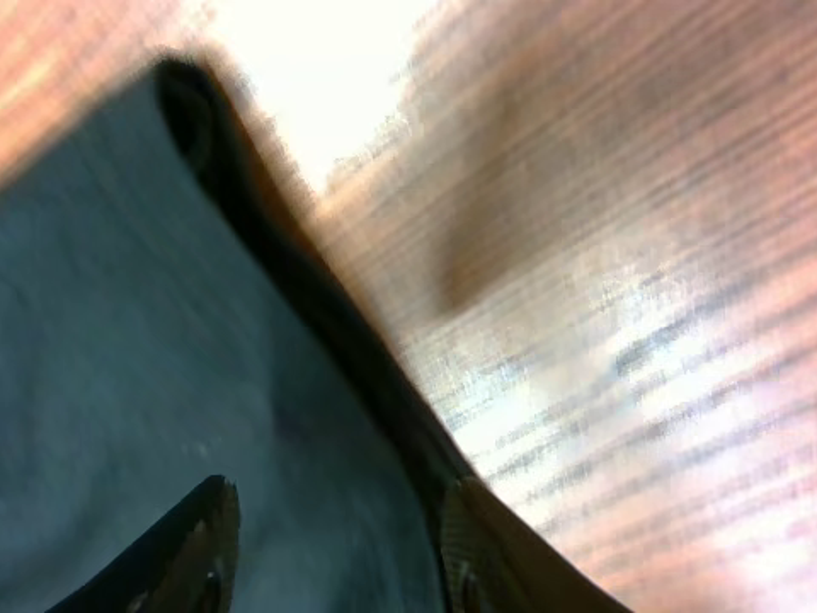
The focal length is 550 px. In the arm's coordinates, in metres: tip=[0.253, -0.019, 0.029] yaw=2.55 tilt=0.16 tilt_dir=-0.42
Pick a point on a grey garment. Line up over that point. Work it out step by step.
Grey garment: at (80, 365)
Going straight down, the gripper lands at: (366, 377)
Error right in the picture: about -0.078 m
Error up in the picture: about -0.008 m (measured in the arm's xy plane; from this camera angle, the point appears above the landing spot)
Picture right, in the arm's axes = (cos(yaw), sin(yaw)) = (cos(2.55), sin(2.55)) = (-0.830, 0.558)
Picture up, in the arm's axes = (-sin(yaw), cos(yaw)) = (-0.558, -0.830)
Move = error right * picture right + error up * picture up = -0.078 * (-0.830, 0.558) + (-0.008) * (-0.558, -0.830) = (0.069, -0.037) m
Goal = tip + move = (0.253, -0.019) + (0.069, -0.037) = (0.322, -0.056) m
Distance to move = sqrt(0.069^2 + (-0.037)^2) = 0.078 m
Already lined up (within 0.02 m)? 0.078 >= 0.02, so no
